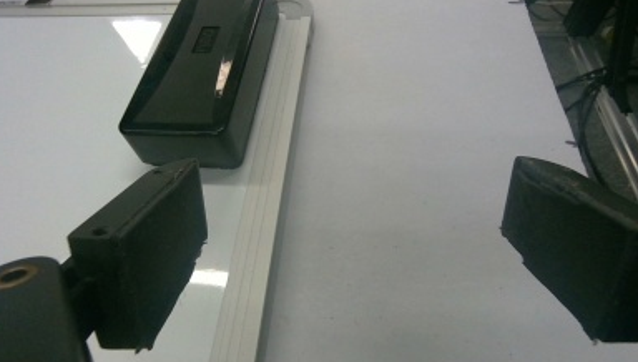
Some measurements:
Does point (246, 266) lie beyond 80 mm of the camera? Yes
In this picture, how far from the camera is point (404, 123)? The camera sees point (404, 123) at a depth of 193 mm.
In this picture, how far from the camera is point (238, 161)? The photo places point (238, 161) at a depth of 166 mm.
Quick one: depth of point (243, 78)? From the viewpoint of this photo, point (243, 78) is 168 mm away.
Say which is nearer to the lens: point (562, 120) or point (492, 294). Comparing how far point (562, 120) and point (492, 294) are from the camera, the nearer is point (492, 294).
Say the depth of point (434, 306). The distance from the camera to point (434, 306) is 142 mm.
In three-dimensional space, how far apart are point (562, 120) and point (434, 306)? The real-world distance between point (562, 120) and point (434, 306) is approximately 125 mm.
